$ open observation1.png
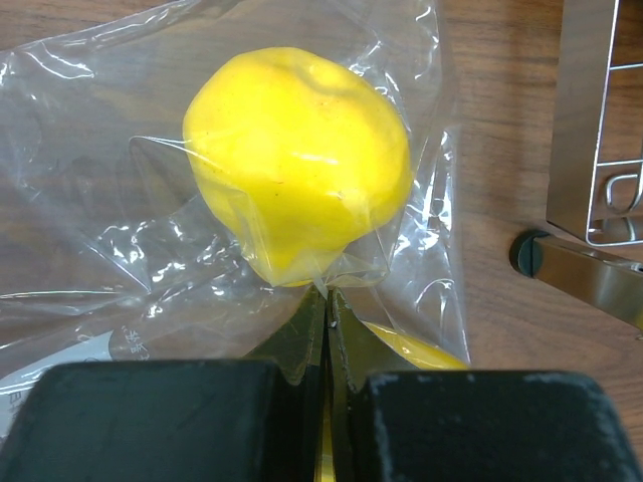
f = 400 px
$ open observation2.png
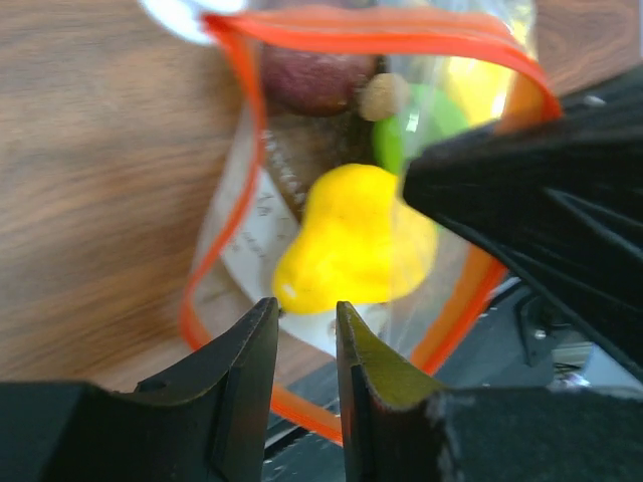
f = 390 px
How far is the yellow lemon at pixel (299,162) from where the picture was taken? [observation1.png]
11.9 cm.
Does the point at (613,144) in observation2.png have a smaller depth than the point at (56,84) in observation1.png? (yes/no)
Yes.
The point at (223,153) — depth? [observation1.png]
12.2 cm.
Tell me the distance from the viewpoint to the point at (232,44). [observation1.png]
16.1 cm.
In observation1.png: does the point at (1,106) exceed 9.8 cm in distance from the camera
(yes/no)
Yes.
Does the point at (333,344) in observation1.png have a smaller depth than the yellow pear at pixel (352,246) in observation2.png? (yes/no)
Yes.
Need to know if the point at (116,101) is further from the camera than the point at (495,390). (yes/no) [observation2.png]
Yes.
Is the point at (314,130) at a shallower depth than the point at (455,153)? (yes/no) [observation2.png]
No.
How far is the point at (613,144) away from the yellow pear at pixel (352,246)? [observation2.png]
12.6 cm.
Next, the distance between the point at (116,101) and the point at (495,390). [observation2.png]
19.9 cm.
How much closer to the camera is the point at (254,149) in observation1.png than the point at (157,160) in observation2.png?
7.0 cm.
